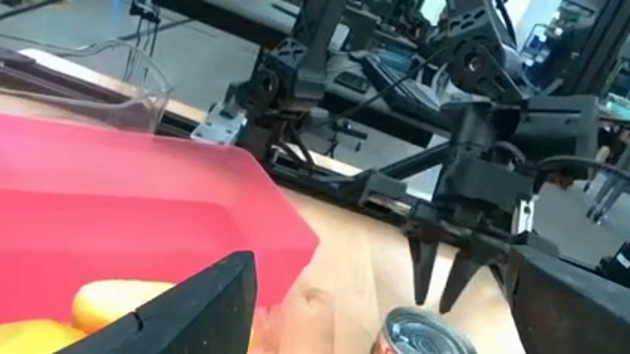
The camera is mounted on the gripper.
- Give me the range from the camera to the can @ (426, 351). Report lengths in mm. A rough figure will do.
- about 365 mm
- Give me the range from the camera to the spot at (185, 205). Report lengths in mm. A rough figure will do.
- about 513 mm
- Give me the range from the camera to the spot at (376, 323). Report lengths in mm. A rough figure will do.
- about 450 mm
